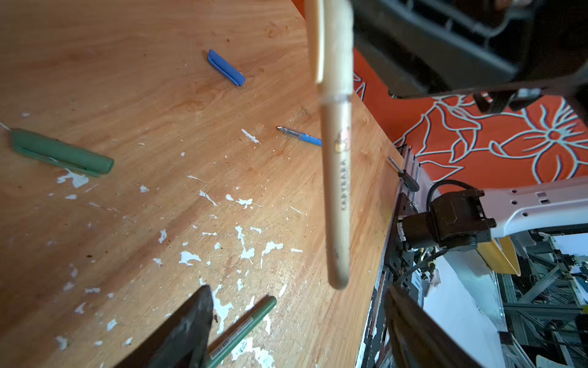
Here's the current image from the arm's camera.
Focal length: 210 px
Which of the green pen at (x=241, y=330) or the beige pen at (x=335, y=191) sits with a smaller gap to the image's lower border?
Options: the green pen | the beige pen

the green pen

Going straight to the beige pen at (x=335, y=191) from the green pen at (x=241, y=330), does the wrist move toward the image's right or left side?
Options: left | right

right

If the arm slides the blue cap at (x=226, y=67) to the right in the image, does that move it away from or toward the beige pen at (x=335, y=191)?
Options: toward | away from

toward

